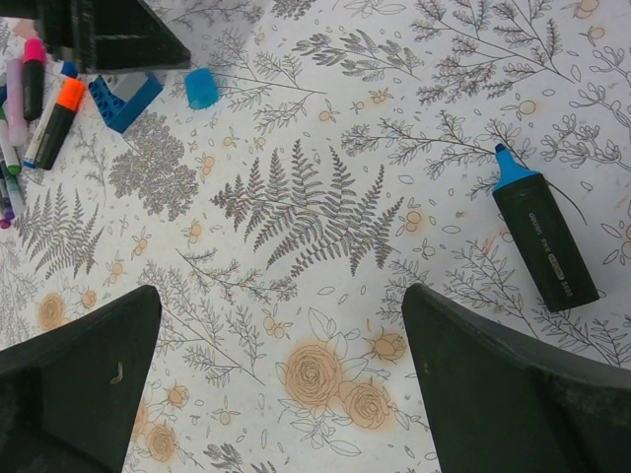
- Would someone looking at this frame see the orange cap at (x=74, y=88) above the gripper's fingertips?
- Yes.
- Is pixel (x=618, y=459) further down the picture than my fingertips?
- Yes.
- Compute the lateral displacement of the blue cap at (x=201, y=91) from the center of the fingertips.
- 0.071 m to the left.
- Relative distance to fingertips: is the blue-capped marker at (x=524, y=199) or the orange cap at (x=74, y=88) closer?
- The blue-capped marker.
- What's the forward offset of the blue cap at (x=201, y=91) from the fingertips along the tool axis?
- About 0.257 m.
